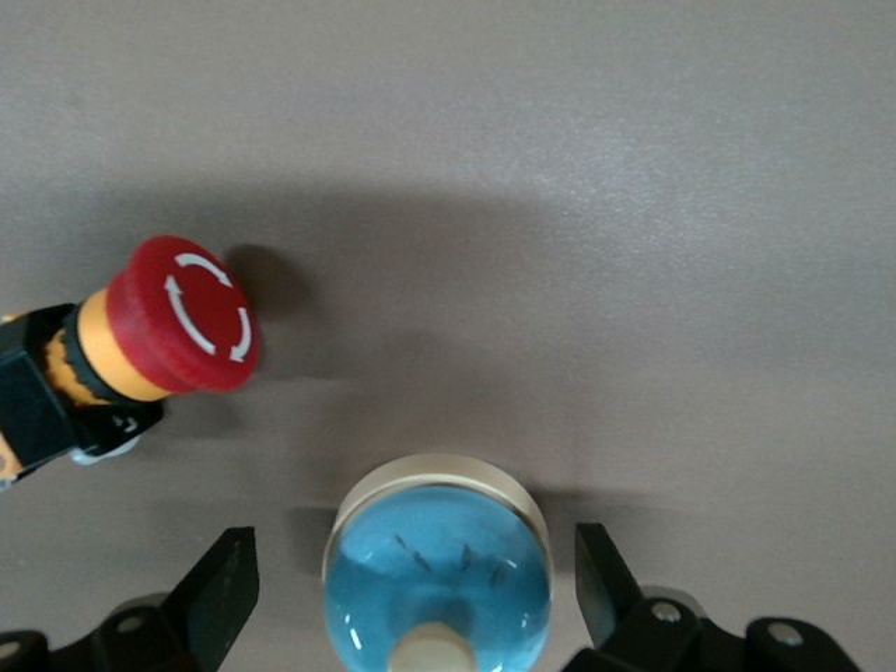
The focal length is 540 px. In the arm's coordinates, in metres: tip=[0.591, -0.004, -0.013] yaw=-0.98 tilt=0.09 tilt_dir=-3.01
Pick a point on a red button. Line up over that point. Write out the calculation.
Red button: pixel (175, 317)
Spot straight below the gripper: (415, 535)
Gap right in the picture ≈ -0.046 m
Gap up in the picture ≈ 0.073 m
Picture right, in the arm's axes = (cos(yaw), sin(yaw)) = (cos(-0.98), sin(-0.98)) = (0.557, -0.830)
Picture up, in the arm's axes = (-sin(yaw), cos(yaw)) = (0.830, 0.557)
Move = gap right × picture right + gap up × picture up = -0.046 × (0.557, -0.830) + 0.073 × (0.830, 0.557) = (0.035, 0.079) m
New position = tip + move = (0.591, -0.004) + (0.035, 0.079) = (0.626, 0.075) m
Distance to move = √(0.035² + 0.079²) = 0.086 m
Already lined up (within 0.02 m)? 0.086 ≥ 0.02, so no
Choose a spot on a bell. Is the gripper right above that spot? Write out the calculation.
Bell: pixel (437, 577)
Spot straight below the gripper: (415, 535)
Gap right in the picture ≈ 0.010 m
Gap up in the picture ≈ 0.013 m (as if seen from straight overhead; perspective puts the point's pixel below the landing spot)
Picture right, in the arm's axes = (cos(yaw), sin(yaw)) = (cos(-0.98), sin(-0.98)) = (0.557, -0.830)
Picture up, in the arm's axes = (-sin(yaw), cos(yaw)) = (0.830, 0.557)
Move = gap right × picture right + gap up × picture up = 0.010 × (0.557, -0.830) + 0.013 × (0.830, 0.557) = (0.016, -0.001) m
New position = tip + move = (0.591, -0.004) + (0.016, -0.001) = (0.607, -0.005) m
Distance to move = √(0.016² + (-0.001)²) = 0.016 m
Lined up (within 0.02 m)? 0.016 < 0.02, so yes
